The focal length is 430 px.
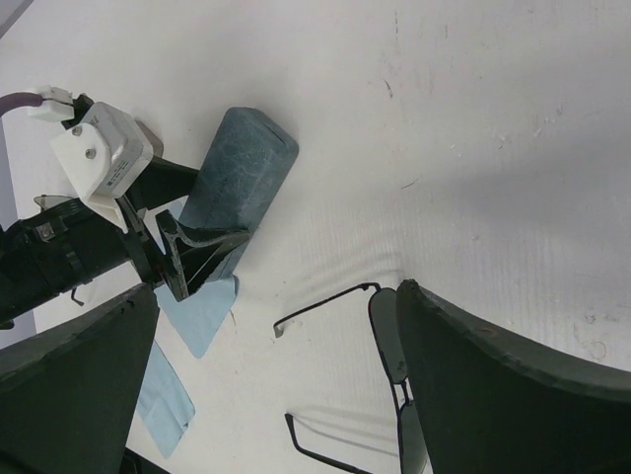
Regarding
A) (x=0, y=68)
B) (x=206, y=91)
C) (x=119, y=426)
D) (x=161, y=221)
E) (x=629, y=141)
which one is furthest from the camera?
(x=0, y=68)

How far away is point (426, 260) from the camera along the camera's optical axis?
304 millimetres

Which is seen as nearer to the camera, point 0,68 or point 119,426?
point 119,426

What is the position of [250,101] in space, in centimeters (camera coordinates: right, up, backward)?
(-5.9, 12.2, -38.0)

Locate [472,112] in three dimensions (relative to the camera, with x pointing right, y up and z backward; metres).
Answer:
(0.097, 0.077, -0.273)

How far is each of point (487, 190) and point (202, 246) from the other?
0.648 feet

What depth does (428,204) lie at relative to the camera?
0.298 meters

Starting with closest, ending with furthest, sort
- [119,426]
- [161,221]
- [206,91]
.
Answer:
[119,426], [161,221], [206,91]

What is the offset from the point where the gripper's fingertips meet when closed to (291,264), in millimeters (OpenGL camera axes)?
(-8, -5, -229)

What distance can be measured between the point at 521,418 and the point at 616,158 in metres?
0.213

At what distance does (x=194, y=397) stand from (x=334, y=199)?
0.315 meters

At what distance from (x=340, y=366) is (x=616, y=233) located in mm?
215

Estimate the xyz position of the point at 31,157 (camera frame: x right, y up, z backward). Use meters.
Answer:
(-0.504, 0.141, -0.711)

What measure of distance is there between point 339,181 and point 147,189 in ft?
0.546

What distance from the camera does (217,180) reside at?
14.46 inches

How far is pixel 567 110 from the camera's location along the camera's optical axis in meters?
0.245

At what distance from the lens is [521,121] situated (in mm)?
258

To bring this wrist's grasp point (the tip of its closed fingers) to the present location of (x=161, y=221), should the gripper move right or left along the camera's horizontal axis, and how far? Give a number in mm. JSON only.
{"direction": "left", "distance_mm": 87}

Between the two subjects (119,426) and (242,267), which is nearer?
(119,426)

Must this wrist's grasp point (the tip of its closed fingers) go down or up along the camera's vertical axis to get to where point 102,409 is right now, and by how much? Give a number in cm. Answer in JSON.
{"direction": "down", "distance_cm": 2.2}

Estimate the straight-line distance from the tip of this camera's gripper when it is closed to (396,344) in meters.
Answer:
0.155

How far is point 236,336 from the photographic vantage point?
0.436 meters

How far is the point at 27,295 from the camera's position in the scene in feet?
0.887

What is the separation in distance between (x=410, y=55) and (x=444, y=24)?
0.027 m

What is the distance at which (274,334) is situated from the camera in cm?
40.2

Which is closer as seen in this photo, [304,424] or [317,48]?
[317,48]

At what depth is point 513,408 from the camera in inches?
3.08
